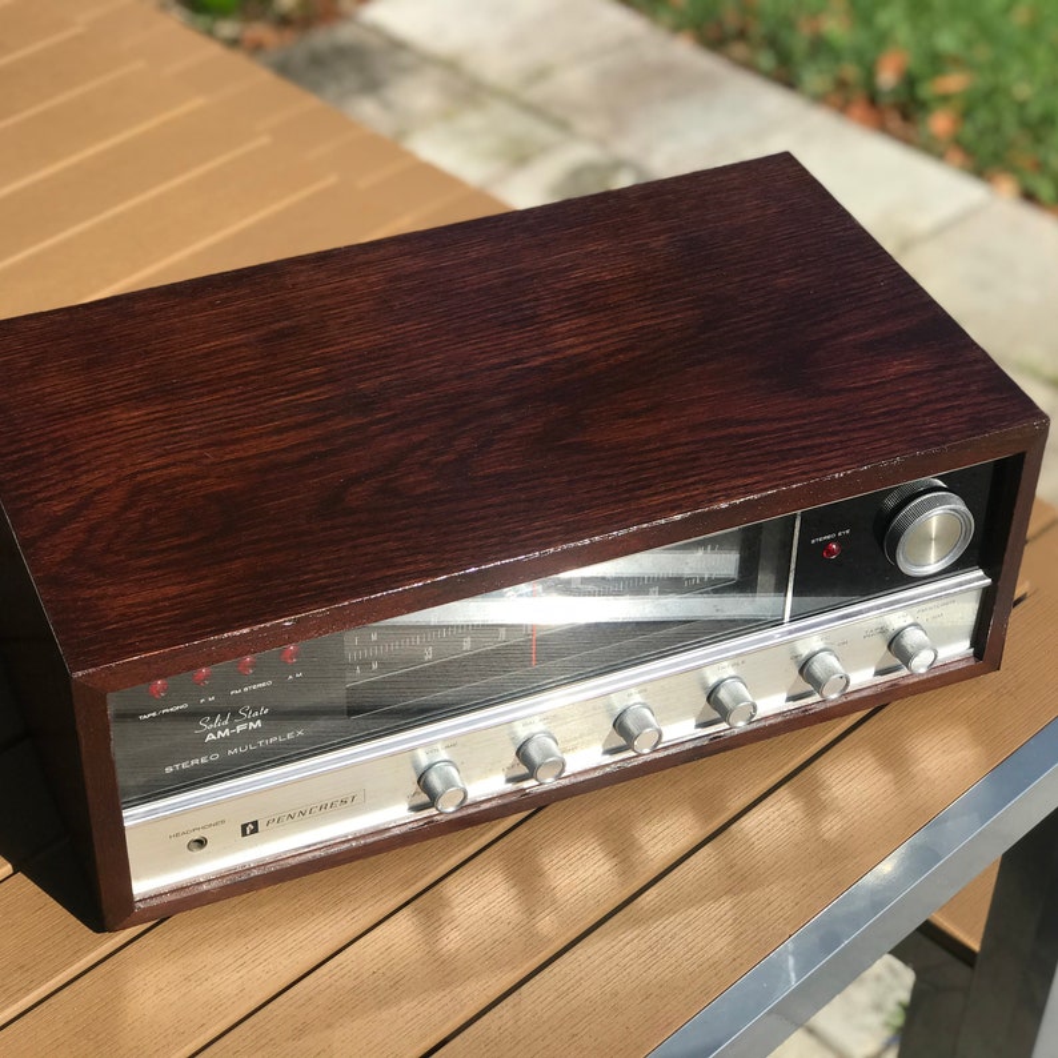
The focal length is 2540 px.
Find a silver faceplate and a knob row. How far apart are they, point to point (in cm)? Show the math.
Silver faceplate: pixel (497, 737), depth ~ 106.6 cm
Knob row: pixel (650, 729), depth ~ 108.0 cm
Offset in the image plane ~ 6.5 cm
Depth offset = 108.0 - 106.6 = 1.4 cm
Straight-line distance = sqrt(offset in the image plane**2 + depth offset**2) = sqrt(6.5**2 + 1.4**2) = 6.6 cm
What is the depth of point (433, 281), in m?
1.138
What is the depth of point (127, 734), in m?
0.979
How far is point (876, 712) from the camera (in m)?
1.165
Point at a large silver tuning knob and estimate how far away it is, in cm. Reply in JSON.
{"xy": [925, 528], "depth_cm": 107.4}
